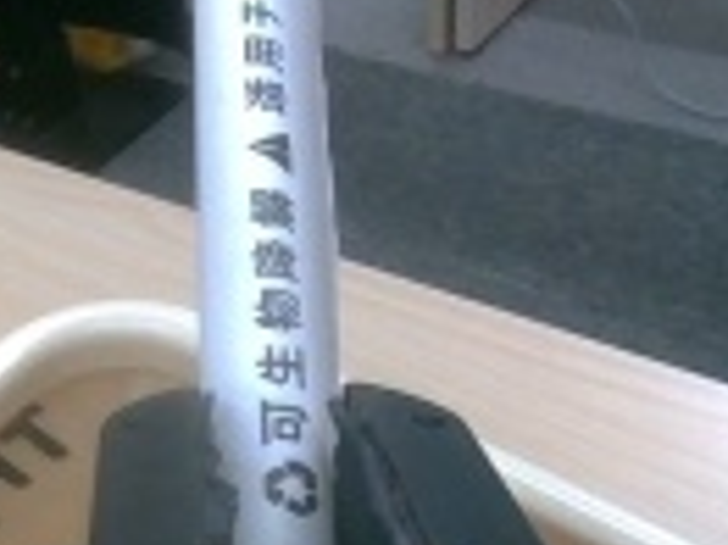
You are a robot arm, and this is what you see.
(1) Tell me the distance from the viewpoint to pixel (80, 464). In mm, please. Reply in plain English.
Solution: Relative to the camera, pixel (80, 464) sits at a depth of 219mm.
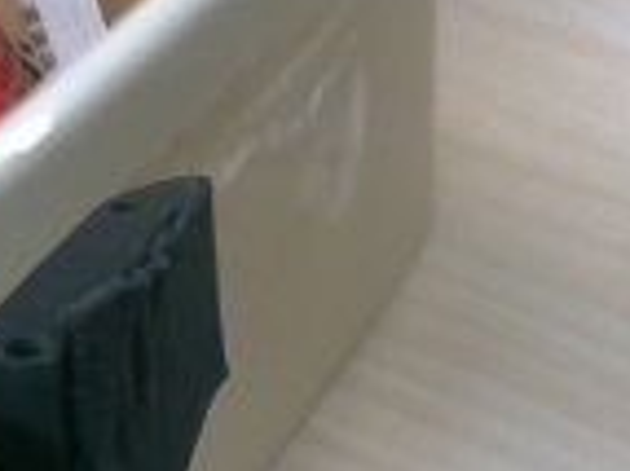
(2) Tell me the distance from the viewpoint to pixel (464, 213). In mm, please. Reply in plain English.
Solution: Relative to the camera, pixel (464, 213) sits at a depth of 285mm.
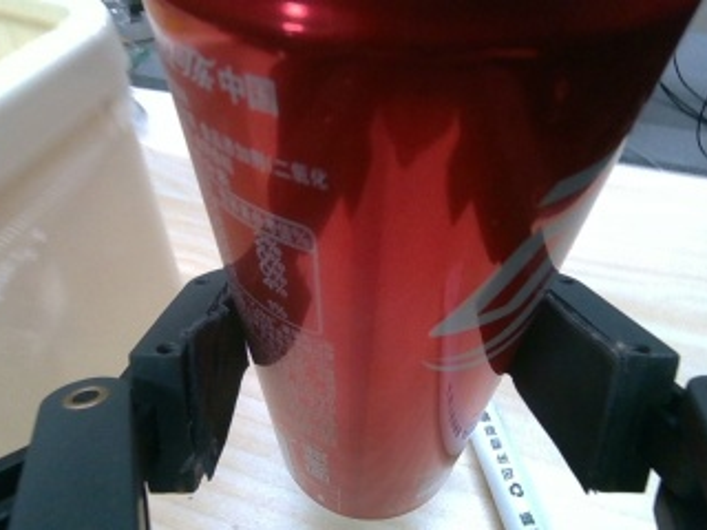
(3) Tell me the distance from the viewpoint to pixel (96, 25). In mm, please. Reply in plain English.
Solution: Relative to the camera, pixel (96, 25) sits at a depth of 122mm.
